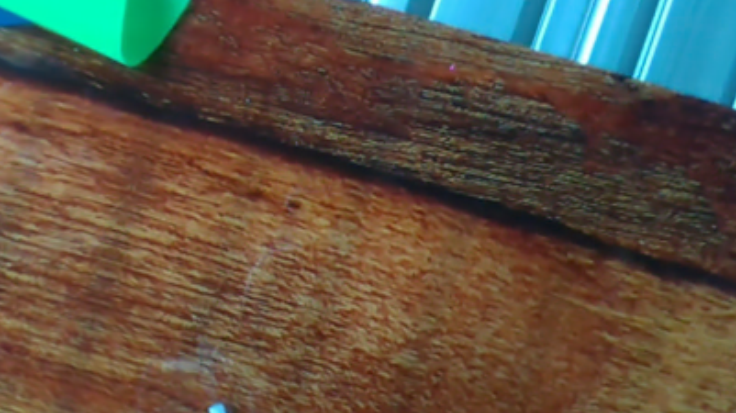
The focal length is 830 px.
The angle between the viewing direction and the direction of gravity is 4°.
